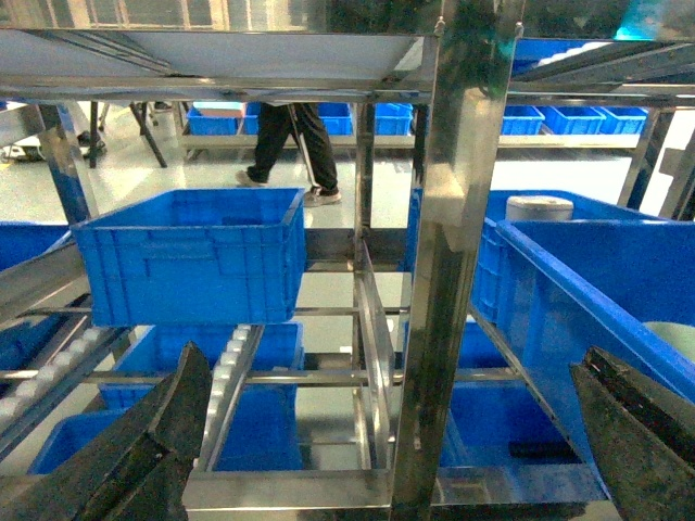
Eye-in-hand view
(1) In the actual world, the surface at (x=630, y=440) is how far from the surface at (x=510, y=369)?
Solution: 58.7 cm.
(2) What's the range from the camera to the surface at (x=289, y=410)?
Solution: 90.0 cm.
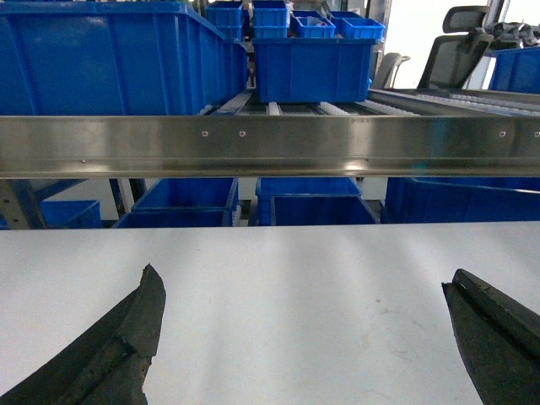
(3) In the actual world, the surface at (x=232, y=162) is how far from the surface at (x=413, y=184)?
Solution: 54.6 cm.
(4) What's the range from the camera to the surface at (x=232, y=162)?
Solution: 54.5 cm.
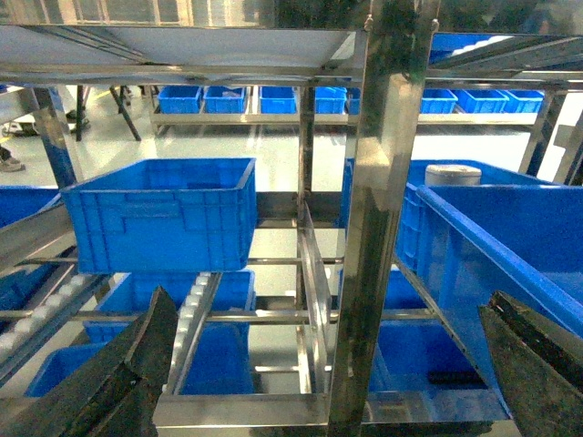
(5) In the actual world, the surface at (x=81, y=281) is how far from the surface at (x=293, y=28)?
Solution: 64.9 cm.
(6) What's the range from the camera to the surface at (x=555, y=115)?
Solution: 95.6 cm.
